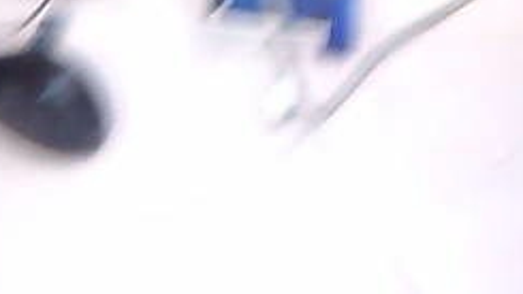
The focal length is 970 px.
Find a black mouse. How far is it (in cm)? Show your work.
Position in the image: (33, 90)
Edges: (7, 126), (80, 70)
Size in the image = √((80 − 7)² + (126 − 70)²) = 92 px
True size ≈ 5.3 cm
Distance = focal length × true size ÷ size in the image = 970 × 5.3 ÷ 92 = 55.9 cm
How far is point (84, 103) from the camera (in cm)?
54.3
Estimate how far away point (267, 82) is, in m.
0.601
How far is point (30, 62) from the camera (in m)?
0.564
